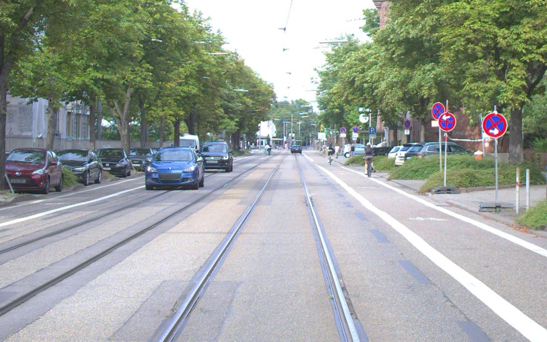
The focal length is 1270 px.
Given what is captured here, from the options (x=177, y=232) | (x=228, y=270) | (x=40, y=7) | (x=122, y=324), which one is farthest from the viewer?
(x=40, y=7)

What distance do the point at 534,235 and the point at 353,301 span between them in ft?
35.3

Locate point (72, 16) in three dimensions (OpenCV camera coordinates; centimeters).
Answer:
(-637, -488, 4025)

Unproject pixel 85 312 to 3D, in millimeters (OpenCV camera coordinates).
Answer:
(-1690, 1259, 11394)

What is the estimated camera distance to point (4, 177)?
37693 mm

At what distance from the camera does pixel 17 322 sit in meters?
10.7

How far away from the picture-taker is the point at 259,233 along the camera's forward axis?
21898 mm

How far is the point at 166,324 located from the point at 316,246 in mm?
8290

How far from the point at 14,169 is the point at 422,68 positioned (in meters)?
36.6

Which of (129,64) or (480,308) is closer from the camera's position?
(480,308)

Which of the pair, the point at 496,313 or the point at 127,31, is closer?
the point at 496,313

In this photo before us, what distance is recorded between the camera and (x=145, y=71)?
6460 centimetres

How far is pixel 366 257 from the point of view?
17.3 m

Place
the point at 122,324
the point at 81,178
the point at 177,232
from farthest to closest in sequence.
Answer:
the point at 81,178 → the point at 177,232 → the point at 122,324

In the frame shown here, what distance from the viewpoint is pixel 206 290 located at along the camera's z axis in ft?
42.7

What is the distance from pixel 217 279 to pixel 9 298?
2.81 meters

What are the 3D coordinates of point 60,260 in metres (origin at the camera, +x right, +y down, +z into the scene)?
(-2.76, 1.14, 16.44)

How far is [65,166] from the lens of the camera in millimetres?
42911

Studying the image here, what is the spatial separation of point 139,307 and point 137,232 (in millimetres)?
10283

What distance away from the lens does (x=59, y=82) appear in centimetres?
4610

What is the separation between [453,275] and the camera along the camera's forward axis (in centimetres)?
1511

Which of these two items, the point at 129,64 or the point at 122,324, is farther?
the point at 129,64

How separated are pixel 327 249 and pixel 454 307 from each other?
645cm
